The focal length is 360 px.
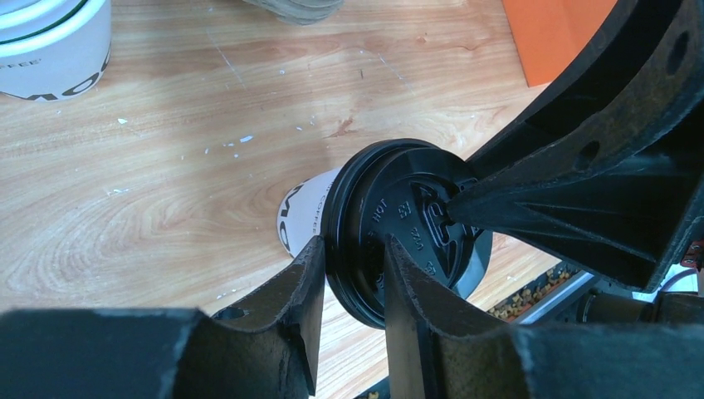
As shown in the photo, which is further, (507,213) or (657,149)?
(507,213)

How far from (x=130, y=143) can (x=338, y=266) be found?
152 mm

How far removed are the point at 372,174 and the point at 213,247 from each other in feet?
0.439

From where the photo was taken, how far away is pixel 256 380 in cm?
5.2

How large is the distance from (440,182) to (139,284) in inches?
7.14

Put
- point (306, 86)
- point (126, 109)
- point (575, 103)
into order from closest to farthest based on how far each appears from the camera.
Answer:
point (575, 103)
point (126, 109)
point (306, 86)

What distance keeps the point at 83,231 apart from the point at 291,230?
0.114 metres

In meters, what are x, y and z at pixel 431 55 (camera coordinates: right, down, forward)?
(0.064, -0.131, 0.317)

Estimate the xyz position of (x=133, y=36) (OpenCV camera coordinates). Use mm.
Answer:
(-131, -97, 207)

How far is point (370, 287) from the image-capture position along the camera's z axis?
144mm

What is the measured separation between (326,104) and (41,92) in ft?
0.532

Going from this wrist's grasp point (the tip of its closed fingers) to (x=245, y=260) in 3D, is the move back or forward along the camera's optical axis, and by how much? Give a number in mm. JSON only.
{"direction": "forward", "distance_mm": 90}

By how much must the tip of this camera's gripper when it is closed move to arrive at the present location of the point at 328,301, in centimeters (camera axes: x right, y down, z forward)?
(-2.1, 5.6, 12.0)

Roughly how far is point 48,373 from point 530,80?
430 mm

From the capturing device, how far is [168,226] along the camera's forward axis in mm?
217

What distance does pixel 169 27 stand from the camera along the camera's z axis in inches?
8.50

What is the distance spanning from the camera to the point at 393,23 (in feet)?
0.974

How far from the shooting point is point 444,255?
165 millimetres

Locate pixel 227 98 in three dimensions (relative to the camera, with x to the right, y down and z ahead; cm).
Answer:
(-8.5, -6.8, 23.3)

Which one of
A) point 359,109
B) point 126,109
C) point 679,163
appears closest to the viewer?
point 679,163

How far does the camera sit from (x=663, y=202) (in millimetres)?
102

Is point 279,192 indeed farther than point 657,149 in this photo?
Yes

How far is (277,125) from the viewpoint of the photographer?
0.818 ft

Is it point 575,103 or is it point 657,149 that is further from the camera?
point 575,103

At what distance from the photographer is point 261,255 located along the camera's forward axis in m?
0.245

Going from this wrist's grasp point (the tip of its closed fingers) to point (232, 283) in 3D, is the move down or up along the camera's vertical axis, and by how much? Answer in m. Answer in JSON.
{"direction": "down", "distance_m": 0.035}

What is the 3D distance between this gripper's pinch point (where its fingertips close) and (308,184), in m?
0.079
